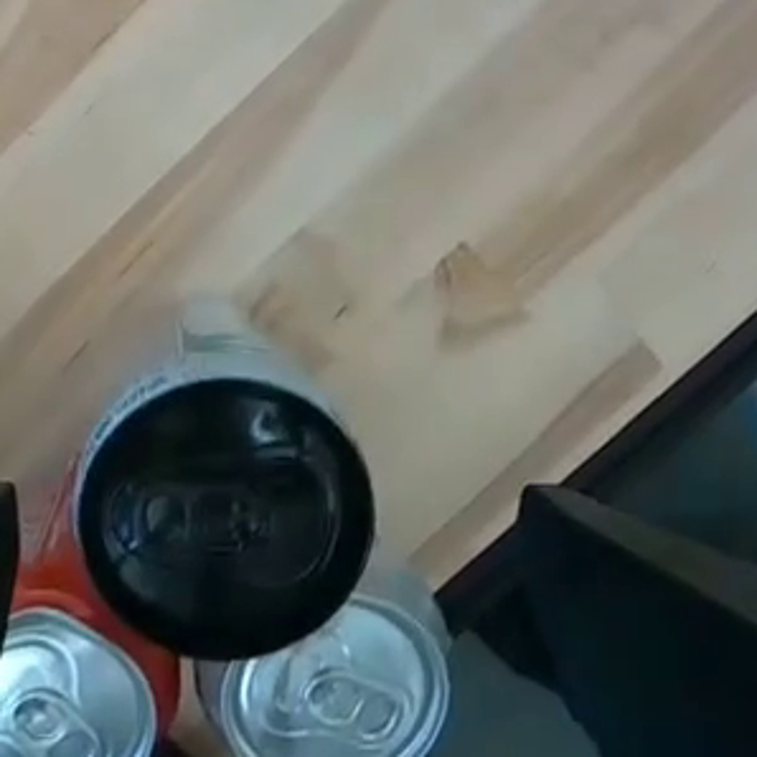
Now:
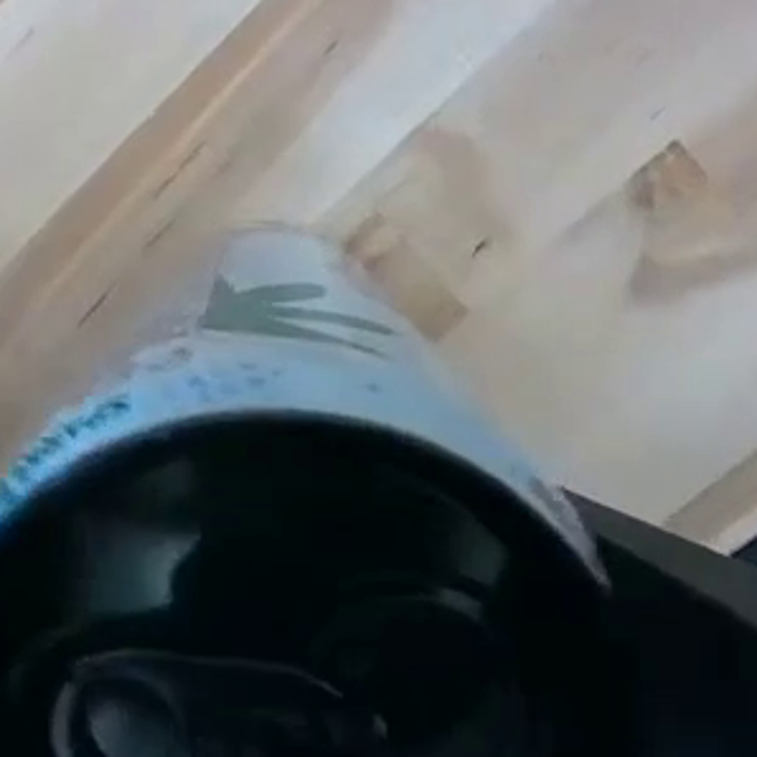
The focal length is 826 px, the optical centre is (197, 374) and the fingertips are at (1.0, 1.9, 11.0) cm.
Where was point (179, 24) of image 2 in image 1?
[136, 160]
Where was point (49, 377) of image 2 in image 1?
[40, 406]
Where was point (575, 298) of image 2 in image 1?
[405, 346]
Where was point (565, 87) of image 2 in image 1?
[391, 206]
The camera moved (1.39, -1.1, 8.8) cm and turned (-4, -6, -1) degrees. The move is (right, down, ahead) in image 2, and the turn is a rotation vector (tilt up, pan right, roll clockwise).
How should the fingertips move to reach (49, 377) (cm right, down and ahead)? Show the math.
Match in image 1: (40, 406)
Lens distortion: small
Without the rotation = (40, 406) rotated by (4, 6, 1) degrees = (128, 346)
Disparity in x = 128 − 49 = 79 px
Pixels from centre = 128 − 197 = -69 px
Depth = (focal length × move right − pixels from centre × move ahead) / disparity = (826 × 1.39 − (-69) × 8.8) / 79 = (1148.14 − (-607.2)) / 79 = 1755.34 / 79 = 22.2 cm
Right of the camera = (x − centre x) × depth / focal length = (49 − 197) × 22.2 / 826 = -4.0 cm
Down from the camera = (y − centre y) × depth / focal length = (377 − 374) × 22.2 / 826 = 0.1 cm
From the fingertips = (right, down, depth) − fingertips = (-4.0, 0.1, 22.2) − (1.0, 1.9, 11.0) = (-5.0, -1.8, 11.2) cm
Would the fingertips close on that exact spot? no
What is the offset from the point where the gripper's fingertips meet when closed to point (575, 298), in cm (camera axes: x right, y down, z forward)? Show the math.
Match in image 1: (405, 346)
Lens distortion: small
Without the rotation = (405, 346) rotated by (4, 6, 1) degrees = (502, 291)
Disparity in x = 502 − 575 = -73 px
Pixels from centre = 502 − 197 = 305 px
Depth = (focal length × move right − pixels from centre × move ahead) / disparity = (826 × 1.39 − 305 × 8.8) / (-73) = (1148.14 − 2684) / (-73) = -1535.86 / (-73) = 21.0 cm
Right of the camera = (x − centre x) × depth / focal length = (575 − 197) × 21.0 / 826 = 9.6 cm
Down from the camera = (y − centre y) × depth / focal length = (298 − 374) × 21.0 / 826 = -1.9 cm
From the fingertips = (right, down, depth) − fingertips = (9.6, -1.9, 21.0) − (1.0, 1.9, 11.0) = (8.6, -3.8, 10.0) cm
Would the fingertips close on that exact spot? no
